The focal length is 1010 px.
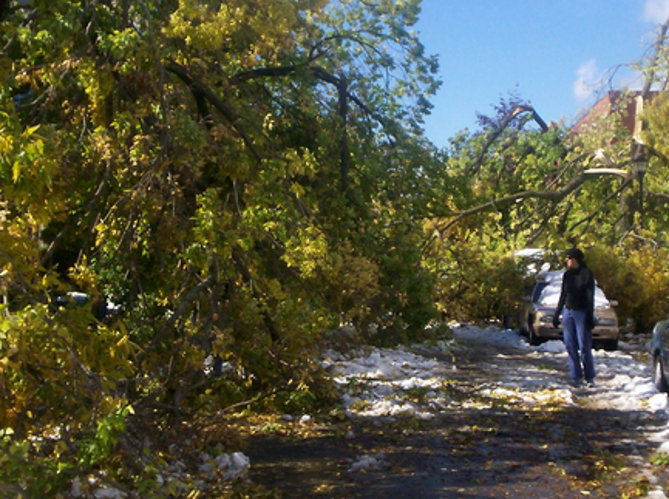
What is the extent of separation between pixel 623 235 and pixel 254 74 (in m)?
13.2

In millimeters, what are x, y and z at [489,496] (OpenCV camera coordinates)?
(1191, 1900, 7751)

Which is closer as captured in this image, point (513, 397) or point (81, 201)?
point (81, 201)

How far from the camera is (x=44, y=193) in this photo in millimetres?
6715

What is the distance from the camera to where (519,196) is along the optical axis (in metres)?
24.8

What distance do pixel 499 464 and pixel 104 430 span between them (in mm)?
3962

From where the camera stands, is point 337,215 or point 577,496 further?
point 337,215

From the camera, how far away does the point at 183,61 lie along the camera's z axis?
34.1 ft

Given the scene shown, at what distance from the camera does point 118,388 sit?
778 cm

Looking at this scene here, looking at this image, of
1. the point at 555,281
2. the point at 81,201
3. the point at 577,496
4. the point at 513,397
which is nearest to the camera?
the point at 577,496

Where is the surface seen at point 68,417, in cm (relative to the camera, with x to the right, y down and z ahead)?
(-178, 113, 698)

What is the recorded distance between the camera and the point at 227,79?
1068 centimetres

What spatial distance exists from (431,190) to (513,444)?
740 centimetres

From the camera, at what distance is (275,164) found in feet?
32.7

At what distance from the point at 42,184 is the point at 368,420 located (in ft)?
19.7

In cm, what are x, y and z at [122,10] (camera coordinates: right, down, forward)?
(-191, -217, 921)

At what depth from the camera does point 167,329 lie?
30.2 feet

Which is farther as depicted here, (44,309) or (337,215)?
(337,215)

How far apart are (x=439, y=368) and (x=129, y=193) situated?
923cm

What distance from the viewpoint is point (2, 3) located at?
32.8ft

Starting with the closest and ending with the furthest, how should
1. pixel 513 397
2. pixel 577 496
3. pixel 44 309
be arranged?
1. pixel 44 309
2. pixel 577 496
3. pixel 513 397

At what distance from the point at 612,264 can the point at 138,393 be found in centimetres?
1664

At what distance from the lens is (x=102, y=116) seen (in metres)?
9.30
